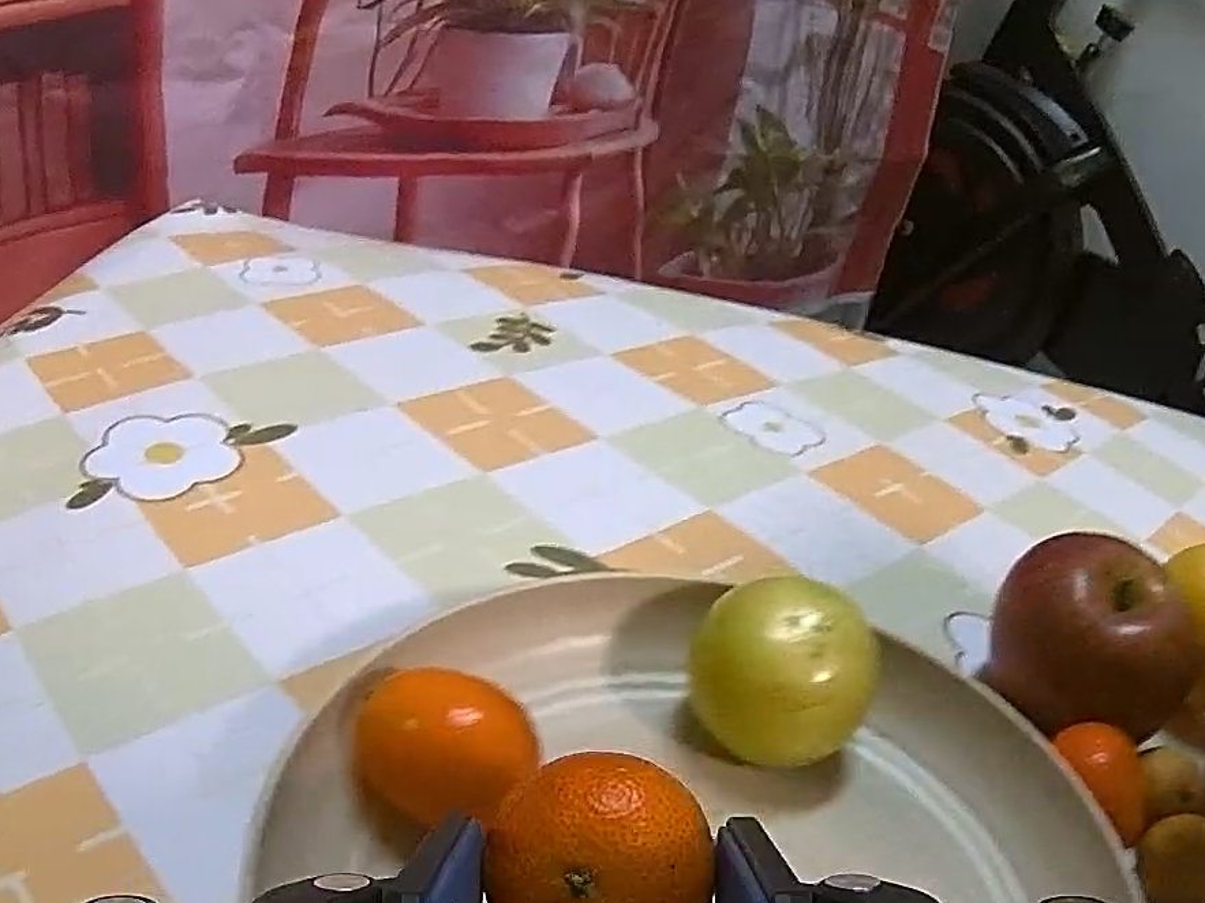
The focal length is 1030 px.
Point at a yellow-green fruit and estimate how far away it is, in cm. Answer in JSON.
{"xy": [782, 667], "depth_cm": 23.3}
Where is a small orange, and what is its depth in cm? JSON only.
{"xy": [442, 741], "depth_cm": 20.7}
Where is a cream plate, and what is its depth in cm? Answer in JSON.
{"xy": [955, 808], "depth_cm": 25.0}
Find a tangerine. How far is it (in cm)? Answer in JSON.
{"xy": [598, 866], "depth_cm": 14.2}
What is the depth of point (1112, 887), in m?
0.211
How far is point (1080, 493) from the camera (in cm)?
42.1
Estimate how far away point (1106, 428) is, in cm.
48.8
